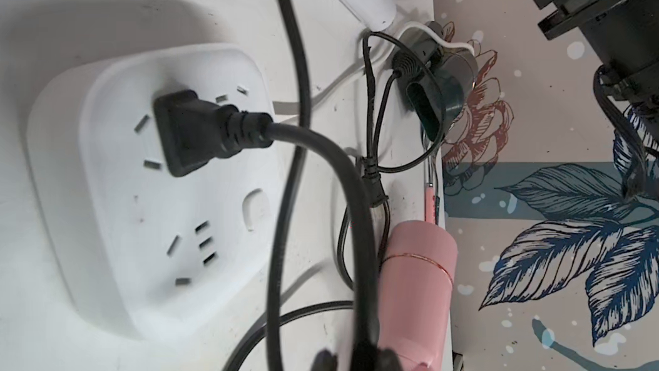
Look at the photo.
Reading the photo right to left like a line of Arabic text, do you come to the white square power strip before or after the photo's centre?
After.
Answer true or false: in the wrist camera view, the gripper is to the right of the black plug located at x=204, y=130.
True.
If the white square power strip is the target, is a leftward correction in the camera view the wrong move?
No.
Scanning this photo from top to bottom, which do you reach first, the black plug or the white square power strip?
The black plug.
